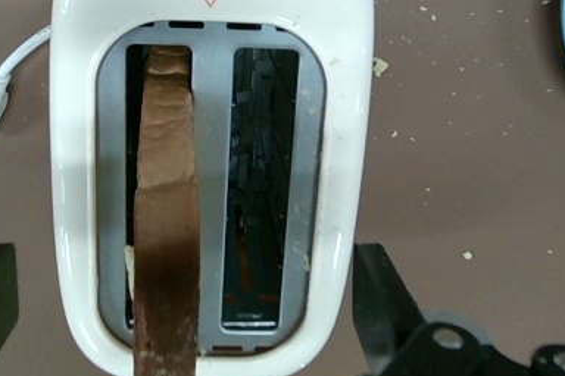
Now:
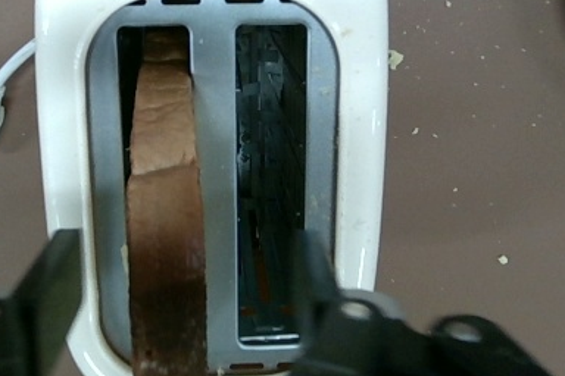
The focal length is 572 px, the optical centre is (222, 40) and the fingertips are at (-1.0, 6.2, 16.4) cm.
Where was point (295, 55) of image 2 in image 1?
[286, 71]
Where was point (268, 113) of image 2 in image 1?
[258, 119]
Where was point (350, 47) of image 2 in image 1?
[337, 75]
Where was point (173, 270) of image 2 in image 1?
[173, 276]
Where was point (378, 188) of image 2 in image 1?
[354, 199]
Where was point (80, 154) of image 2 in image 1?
[88, 156]
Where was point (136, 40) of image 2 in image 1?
[141, 50]
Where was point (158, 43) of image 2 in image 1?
[161, 56]
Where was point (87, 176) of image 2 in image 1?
[93, 176]
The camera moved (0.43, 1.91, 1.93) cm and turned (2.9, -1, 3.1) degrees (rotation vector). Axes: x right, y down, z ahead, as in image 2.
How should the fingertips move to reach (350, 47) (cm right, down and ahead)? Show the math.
In image 1: (337, 75)
Lens distortion: small
Corrected for the turn = (337, 75) rotated by (-2.9, 1, -3.1) degrees = (350, 98)
Disparity in y = 98 - 47 = 51 px
Pixels from centre = 98 - 40 = 58 px
Depth = (focal length · move down - pixels from centre · move ahead) / disparity = (572 · 1.91 - 58 · 1.93) / 51 = (1092.52 - 111.94) / 51 = 980.58 / 51 = 19.2 cm
Right of the camera = (x - centre x) · depth / focal length = (350 - 222) · 19.2 / 572 = 4.3 cm
Down from the camera = (y - centre y) · depth / focal length = (47 - 40) · 19.2 / 572 = 0.2 cm
From the fingertips = (right, down, depth) - fingertips = (4.3, 0.2, 19.2) - (-1.0, 6.2, 16.4) = (5.3, -6.0, 2.8) cm
Between the fingers? no
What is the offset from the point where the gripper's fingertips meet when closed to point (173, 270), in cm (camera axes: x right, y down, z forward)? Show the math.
In image 1: (173, 276)
Lens distortion: small
Corrected for the turn = (173, 276) rotated by (-2.9, 1, -3.1) degrees = (196, 312)
Disparity in y = 312 - 270 = 42 px
Pixels from centre = 312 - 40 = 272 px
Depth = (focal length · move down - pixels from centre · move ahead) / disparity = (572 · 1.91 - 272 · 1.93) / 42 = (1092.52 - 524.96) / 42 = 567.56 / 42 = 13.5 cm
Right of the camera = (x - centre x) · depth / focal length = (173 - 222) · 13.5 / 572 = -1.2 cm
Down from the camera = (y - centre y) · depth / focal length = (270 - 40) · 13.5 / 572 = 5.4 cm
From the fingertips = (right, down, depth) - fingertips = (-1.2, 5.4, 13.5) - (-1.0, 6.2, 16.4) = (-0.2, -0.8, -2.9) cm
Between the fingers? maybe
